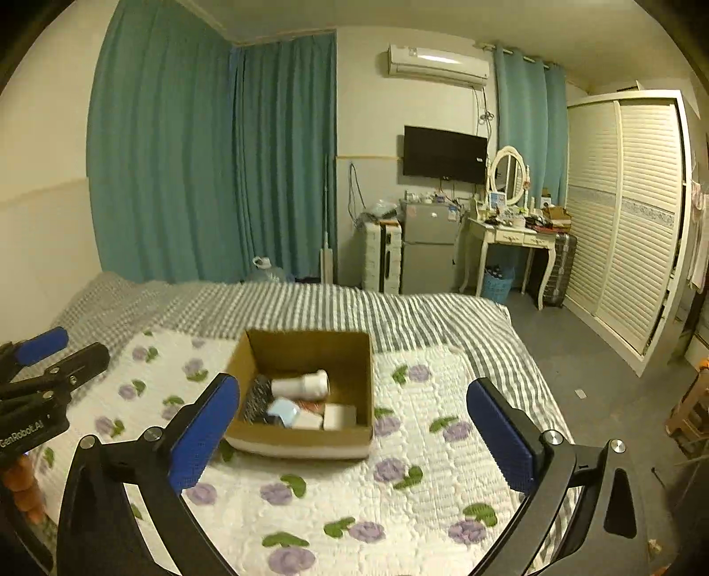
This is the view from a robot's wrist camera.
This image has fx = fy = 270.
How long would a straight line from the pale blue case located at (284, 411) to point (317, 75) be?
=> Straight line: 2.59 m.
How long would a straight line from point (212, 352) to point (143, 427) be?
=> Straight line: 0.24 m.
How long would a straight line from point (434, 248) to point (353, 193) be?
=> Straight line: 0.83 m.
